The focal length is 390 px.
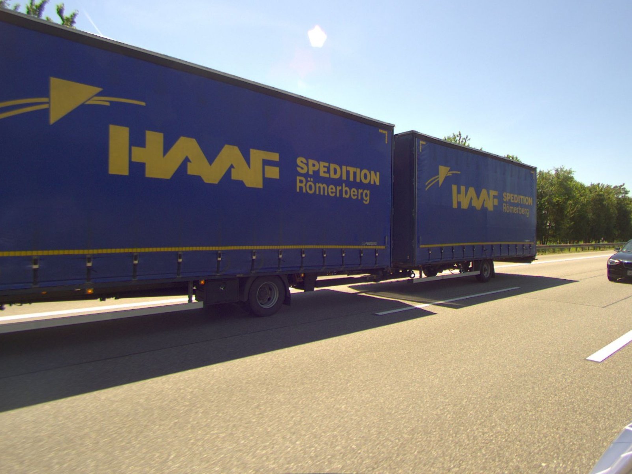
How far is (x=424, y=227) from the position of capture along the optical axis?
388 inches

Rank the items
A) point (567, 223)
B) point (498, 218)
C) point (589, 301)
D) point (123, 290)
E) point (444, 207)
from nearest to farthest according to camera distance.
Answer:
point (123, 290) → point (589, 301) → point (444, 207) → point (498, 218) → point (567, 223)

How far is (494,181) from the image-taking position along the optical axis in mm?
12271

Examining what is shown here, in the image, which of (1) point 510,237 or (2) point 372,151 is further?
(1) point 510,237

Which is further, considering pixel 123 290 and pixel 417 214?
pixel 417 214

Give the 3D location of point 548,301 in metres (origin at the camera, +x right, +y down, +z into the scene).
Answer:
(5.06, 1.35, 8.47)

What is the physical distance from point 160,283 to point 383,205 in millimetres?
4955

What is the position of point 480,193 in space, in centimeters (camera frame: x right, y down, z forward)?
(495, -126, 1174)

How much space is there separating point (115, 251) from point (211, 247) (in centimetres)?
137

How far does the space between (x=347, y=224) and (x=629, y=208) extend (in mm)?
77874

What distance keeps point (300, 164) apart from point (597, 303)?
6863mm

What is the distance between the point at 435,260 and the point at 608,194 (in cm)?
5925

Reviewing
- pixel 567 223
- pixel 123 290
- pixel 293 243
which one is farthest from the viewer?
pixel 567 223

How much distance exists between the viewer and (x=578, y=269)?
16.0 m

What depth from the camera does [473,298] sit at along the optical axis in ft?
28.9

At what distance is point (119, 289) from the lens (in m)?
6.02

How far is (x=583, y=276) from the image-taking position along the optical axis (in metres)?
13.3

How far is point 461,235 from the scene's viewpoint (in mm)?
11097

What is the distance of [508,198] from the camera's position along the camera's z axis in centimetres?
1293

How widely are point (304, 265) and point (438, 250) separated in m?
4.46

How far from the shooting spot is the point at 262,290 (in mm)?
7187

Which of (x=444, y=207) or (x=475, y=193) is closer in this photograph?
(x=444, y=207)

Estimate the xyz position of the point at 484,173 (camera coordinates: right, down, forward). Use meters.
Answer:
(5.18, -1.86, 11.93)
